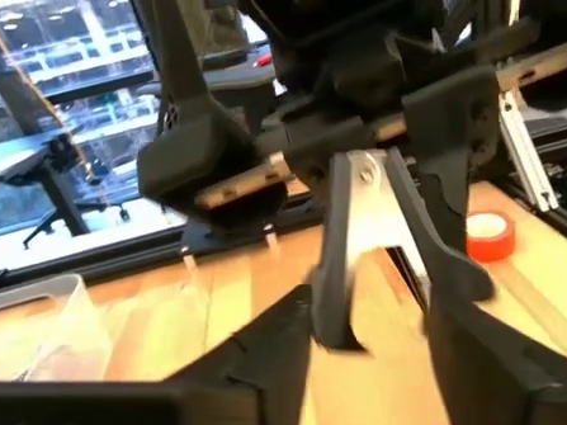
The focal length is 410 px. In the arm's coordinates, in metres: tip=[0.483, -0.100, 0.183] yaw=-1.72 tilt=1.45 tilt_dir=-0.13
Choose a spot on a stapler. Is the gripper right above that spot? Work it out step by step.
Stapler: pixel (357, 217)
Going straight down, the gripper lands: below the image
Gap right in the image ≈ 0.000 m
Gap up in the image ≈ 0.031 m
Image right, in the arm's axes = (cos(yaw), sin(yaw)) = (cos(-1.72), sin(-1.72)) = (-0.149, -0.989)
Image up, in the arm's axes = (-sin(yaw), cos(yaw)) = (0.989, -0.149)
Move = gap right × image right + gap up × image up = 0.000 × (-0.149, -0.989) + 0.031 × (0.989, -0.149) = (0.031, -0.005) m
Target = tip + move = (0.483, -0.100) + (0.031, -0.005) = (0.514, -0.105) m
Distance to move = √(0.031² + (-0.005)²) = 0.031 m
Lined up (within 0.02 m)? 0.031 ≥ 0.02, so no
